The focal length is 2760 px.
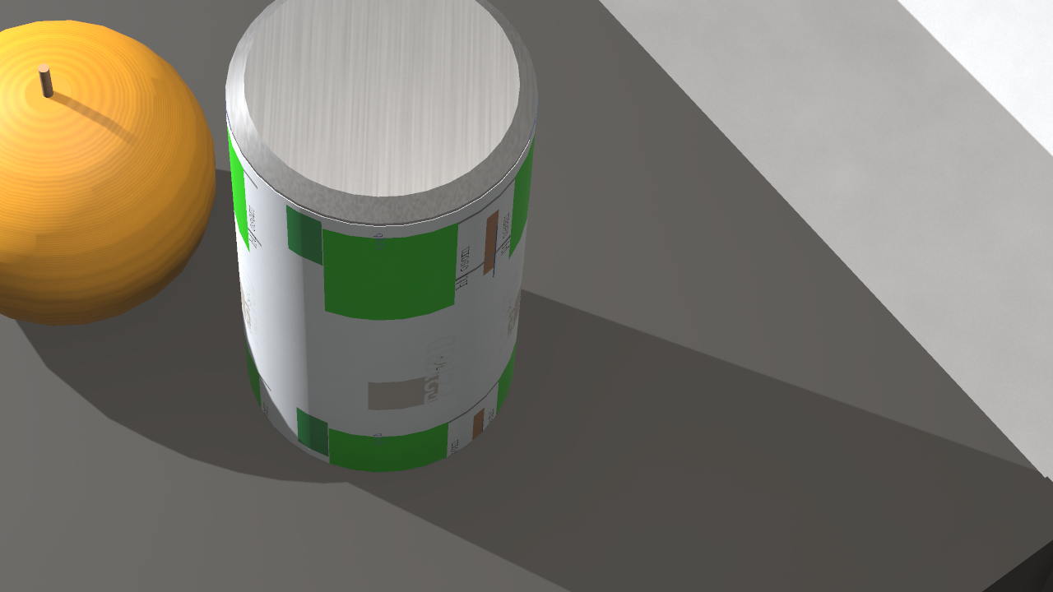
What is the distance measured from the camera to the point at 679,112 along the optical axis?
72.8cm

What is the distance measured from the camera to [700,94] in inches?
40.37

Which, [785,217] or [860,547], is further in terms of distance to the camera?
[785,217]

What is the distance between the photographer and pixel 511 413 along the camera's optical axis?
68.0 cm

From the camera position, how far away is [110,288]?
0.649m

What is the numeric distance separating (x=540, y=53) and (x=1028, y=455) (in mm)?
303

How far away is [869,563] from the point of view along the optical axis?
66.4cm

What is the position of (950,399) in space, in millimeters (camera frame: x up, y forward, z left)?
(-26, 688, -106)

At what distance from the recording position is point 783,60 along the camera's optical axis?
103.5 cm

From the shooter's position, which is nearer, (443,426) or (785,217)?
(443,426)

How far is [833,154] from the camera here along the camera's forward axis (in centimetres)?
101.4

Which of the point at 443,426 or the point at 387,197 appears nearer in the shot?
the point at 387,197

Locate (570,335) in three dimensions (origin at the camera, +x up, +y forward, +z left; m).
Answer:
(-0.010, 0.692, -0.011)

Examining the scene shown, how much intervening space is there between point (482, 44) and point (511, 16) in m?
0.156

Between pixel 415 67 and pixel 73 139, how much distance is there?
0.318 feet

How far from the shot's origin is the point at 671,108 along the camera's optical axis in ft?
2.389

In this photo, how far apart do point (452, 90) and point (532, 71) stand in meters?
0.019

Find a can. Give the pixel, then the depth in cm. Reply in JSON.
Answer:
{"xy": [381, 221], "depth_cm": 56.7}
